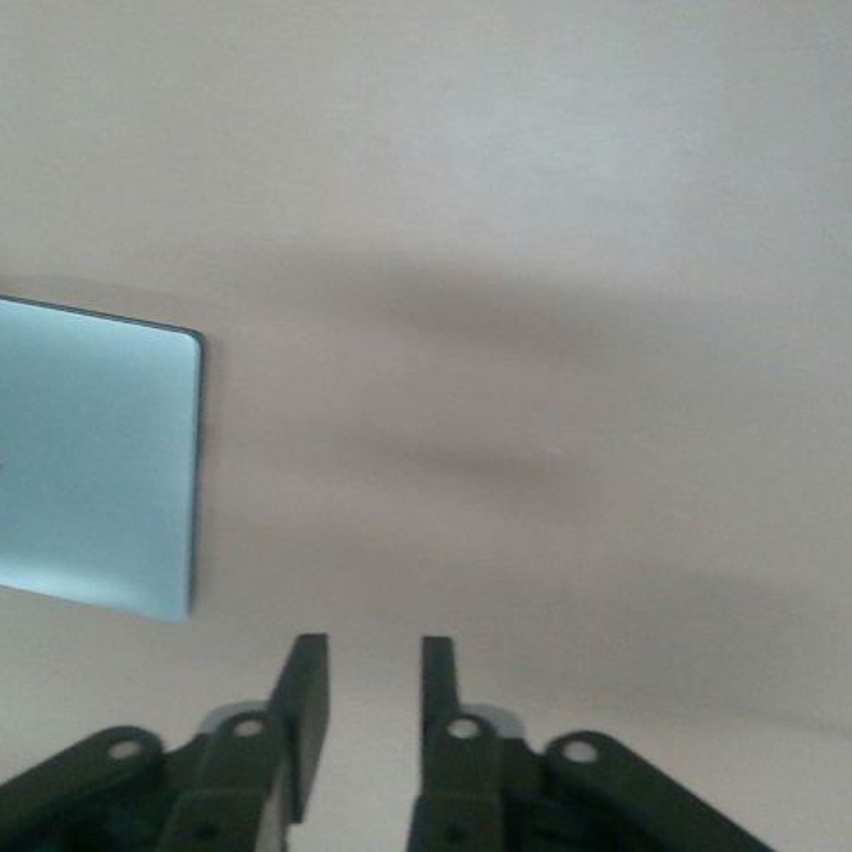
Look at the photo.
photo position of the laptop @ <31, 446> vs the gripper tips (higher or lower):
higher
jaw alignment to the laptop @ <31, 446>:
left by 250 mm, up by 13 mm
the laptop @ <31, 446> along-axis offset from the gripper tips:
301 mm
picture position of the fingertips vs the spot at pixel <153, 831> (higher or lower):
higher
